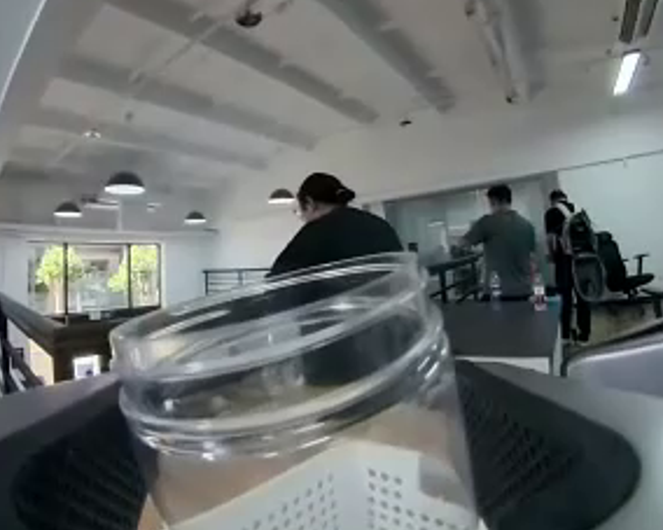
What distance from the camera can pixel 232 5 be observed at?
2834mm

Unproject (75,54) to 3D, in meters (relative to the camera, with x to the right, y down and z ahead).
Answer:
(-3.020, -2.383, 3.040)

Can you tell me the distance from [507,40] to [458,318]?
3369 millimetres

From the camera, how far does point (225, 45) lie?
3375 mm

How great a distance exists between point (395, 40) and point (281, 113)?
2574 mm

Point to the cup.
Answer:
(285,402)

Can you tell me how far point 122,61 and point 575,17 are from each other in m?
5.38

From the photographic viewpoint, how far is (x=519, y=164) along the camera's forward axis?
5.18 m

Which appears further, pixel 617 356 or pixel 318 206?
pixel 318 206

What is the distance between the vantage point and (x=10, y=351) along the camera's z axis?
1296 millimetres

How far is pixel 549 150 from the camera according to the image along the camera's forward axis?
4913mm

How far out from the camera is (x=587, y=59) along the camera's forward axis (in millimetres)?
3791

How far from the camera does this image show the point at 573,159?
4756 mm

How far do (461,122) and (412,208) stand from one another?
1757 mm

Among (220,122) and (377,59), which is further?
(220,122)

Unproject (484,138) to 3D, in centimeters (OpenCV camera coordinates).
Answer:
(258.6, -202.3, 538.8)

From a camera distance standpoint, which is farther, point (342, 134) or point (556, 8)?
point (342, 134)

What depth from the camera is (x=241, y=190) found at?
7.00 m
